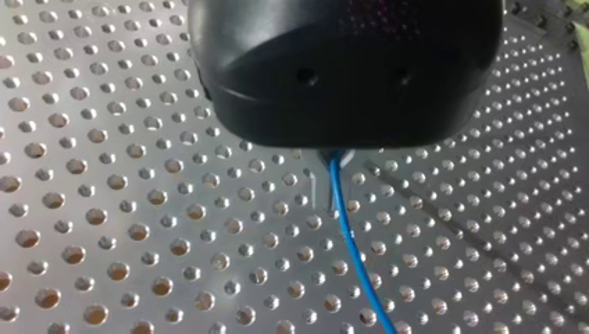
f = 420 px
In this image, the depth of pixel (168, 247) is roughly 201 mm.
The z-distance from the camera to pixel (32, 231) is 186 mm.
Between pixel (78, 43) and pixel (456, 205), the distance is 246 mm.
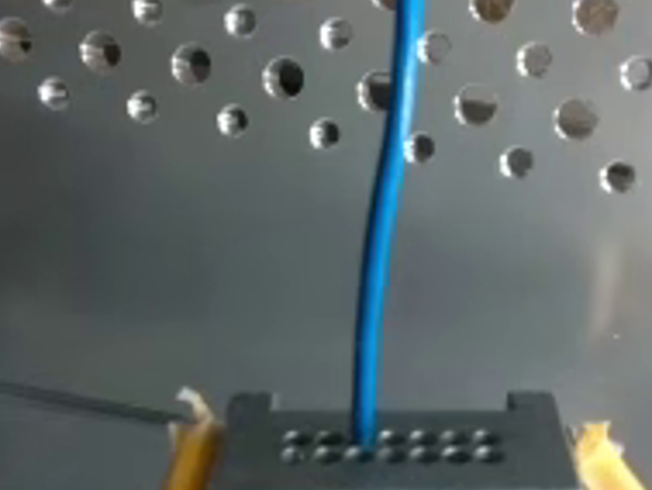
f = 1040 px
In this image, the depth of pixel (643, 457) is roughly 214 mm.
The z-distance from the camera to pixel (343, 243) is 220 mm.
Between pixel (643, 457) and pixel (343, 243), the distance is 78 mm.
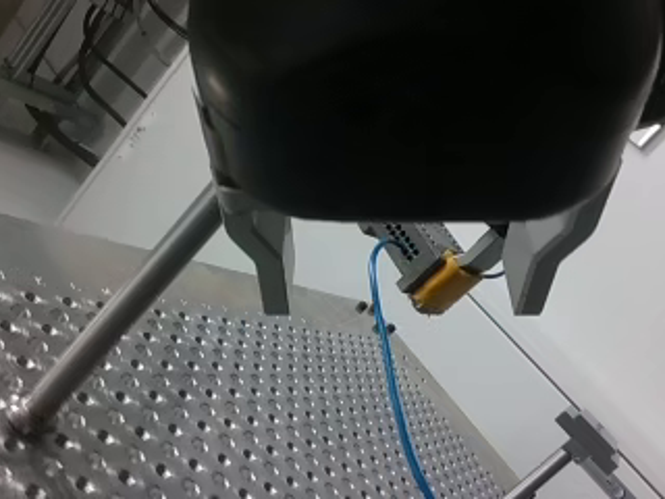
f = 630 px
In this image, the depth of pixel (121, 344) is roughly 318 mm.
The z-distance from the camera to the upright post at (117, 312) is 220 mm.
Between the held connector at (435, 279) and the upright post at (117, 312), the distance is 136 mm.
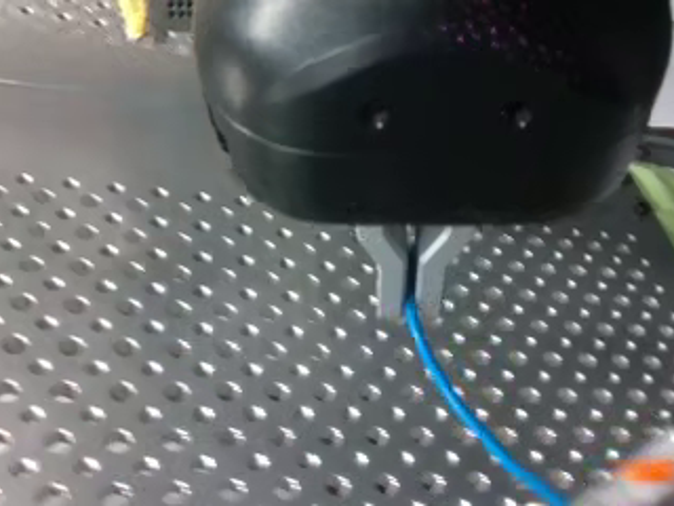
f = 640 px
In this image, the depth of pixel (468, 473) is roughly 262 mm.
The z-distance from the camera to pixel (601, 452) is 284 mm.
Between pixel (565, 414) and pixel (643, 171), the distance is 225 mm.
